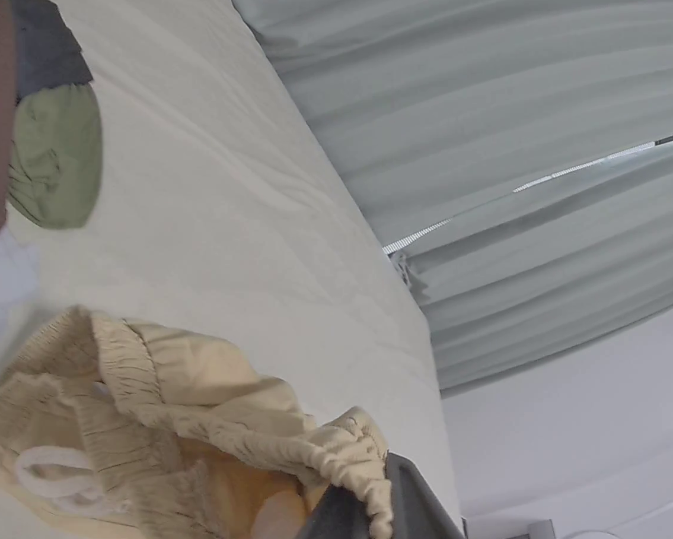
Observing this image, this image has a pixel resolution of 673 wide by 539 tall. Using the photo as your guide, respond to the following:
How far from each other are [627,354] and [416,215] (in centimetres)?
185.0

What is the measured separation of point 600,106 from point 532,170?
16.08 inches

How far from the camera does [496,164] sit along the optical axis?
112.3 cm

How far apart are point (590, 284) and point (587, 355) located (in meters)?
0.652

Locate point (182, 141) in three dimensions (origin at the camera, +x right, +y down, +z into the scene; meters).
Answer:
(-0.227, -0.189, 0.419)

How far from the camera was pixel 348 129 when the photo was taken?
44.35 inches

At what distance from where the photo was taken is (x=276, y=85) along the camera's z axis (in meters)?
0.927

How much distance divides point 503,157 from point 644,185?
0.780 m

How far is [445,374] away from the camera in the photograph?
1.917m

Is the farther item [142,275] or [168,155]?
[168,155]

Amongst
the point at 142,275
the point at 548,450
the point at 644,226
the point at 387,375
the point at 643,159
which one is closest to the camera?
the point at 142,275

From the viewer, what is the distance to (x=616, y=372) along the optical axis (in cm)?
150.9

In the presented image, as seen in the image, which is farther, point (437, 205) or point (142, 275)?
point (437, 205)

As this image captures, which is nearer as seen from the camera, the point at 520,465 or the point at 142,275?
the point at 142,275

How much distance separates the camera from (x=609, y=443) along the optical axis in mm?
1354

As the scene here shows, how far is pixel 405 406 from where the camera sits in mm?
809

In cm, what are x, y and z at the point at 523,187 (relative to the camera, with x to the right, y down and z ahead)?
(79.6, -36.9, 116.6)

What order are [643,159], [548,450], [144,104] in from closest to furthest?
[144,104] < [643,159] < [548,450]

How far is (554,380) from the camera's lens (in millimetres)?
1721

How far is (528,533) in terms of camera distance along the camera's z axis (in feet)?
4.625

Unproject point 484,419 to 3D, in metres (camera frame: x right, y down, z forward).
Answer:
(1.026, 1.046, 1.838)

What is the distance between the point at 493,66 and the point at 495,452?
219.3cm

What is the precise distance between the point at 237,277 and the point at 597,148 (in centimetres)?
148.3
